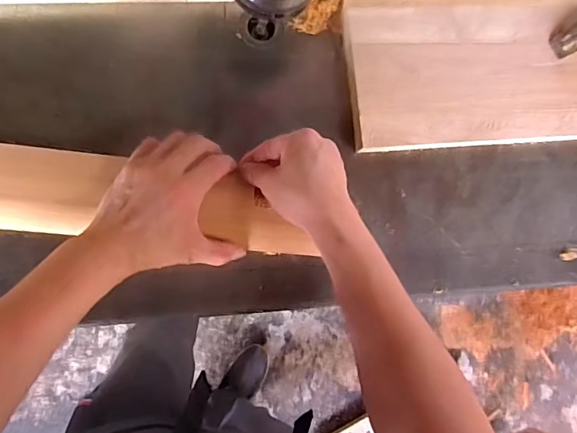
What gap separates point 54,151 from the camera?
435mm

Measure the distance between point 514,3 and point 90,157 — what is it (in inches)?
19.36

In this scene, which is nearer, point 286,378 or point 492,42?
point 492,42

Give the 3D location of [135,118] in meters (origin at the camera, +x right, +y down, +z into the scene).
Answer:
(-0.155, -0.100, 0.469)

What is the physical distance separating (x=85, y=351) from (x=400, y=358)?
1167 millimetres

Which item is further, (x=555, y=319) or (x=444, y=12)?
(x=555, y=319)

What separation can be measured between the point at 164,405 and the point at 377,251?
0.342 meters

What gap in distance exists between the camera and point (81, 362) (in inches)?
50.78

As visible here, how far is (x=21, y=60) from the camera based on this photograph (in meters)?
0.459

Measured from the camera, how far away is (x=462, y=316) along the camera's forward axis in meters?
1.457

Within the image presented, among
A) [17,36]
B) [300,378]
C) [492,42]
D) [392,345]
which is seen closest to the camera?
[392,345]

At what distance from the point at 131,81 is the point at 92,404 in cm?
37.2

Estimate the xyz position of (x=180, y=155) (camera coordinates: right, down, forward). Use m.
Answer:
(-0.097, -0.056, 0.416)

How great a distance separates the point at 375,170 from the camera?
0.503 metres

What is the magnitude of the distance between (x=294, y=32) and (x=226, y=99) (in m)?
0.113

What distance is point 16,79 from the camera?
46.0 cm

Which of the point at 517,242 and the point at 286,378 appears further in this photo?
the point at 286,378

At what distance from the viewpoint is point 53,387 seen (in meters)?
1.275

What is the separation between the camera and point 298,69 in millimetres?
509

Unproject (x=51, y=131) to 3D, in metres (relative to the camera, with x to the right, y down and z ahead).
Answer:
(-0.238, -0.086, 0.466)

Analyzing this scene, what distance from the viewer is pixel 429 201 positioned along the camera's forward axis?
51.0 centimetres

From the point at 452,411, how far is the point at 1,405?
31.7 centimetres

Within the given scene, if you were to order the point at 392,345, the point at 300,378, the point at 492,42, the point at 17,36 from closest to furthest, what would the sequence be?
the point at 392,345, the point at 17,36, the point at 492,42, the point at 300,378
